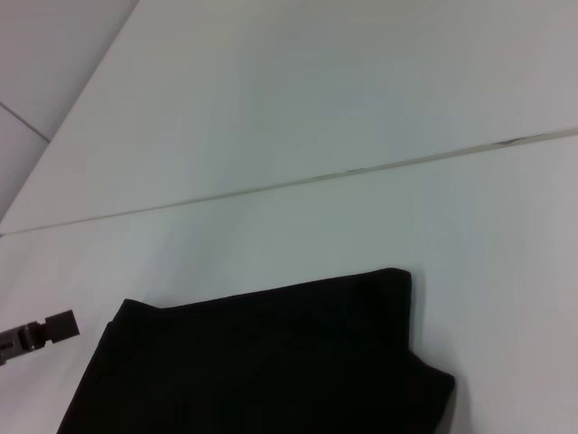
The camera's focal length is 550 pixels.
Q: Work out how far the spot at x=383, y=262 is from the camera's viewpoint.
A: 34.3 centimeters.
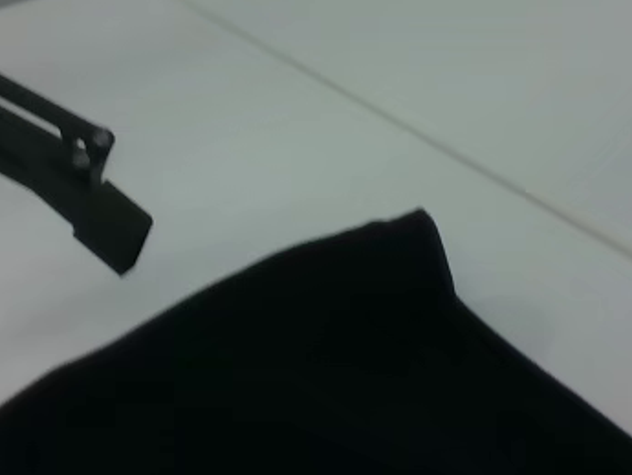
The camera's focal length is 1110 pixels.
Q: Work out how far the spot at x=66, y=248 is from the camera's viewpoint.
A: 52.8 centimeters.
